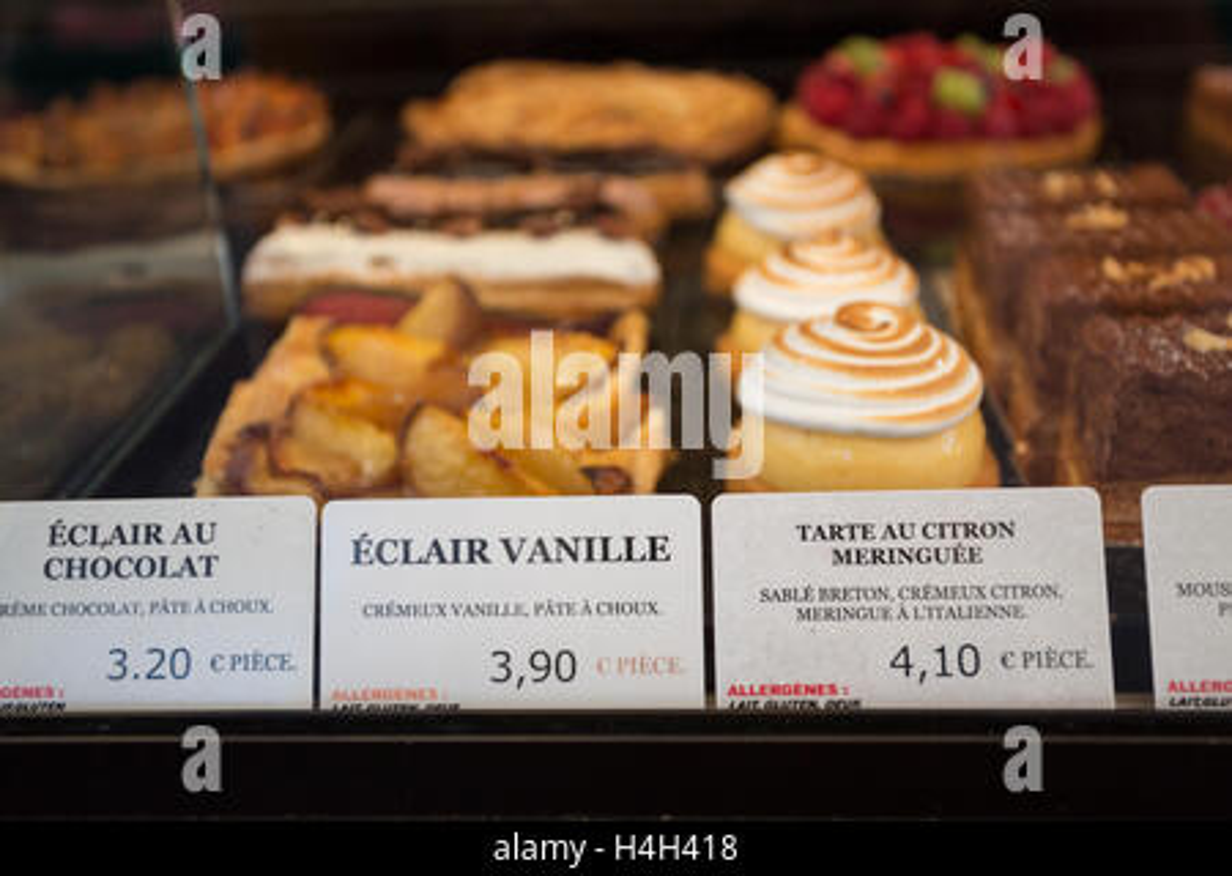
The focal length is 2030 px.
- the chocolate cake slice at (1074, 187) depth from viewpoint: 61.9 centimetres
- camera proximity the raspberry tart at (940, 110) vs the price tag with black text at (913, 600): the price tag with black text
- depth to the fruit tart with pastry at (422, 409): 47.1 centimetres
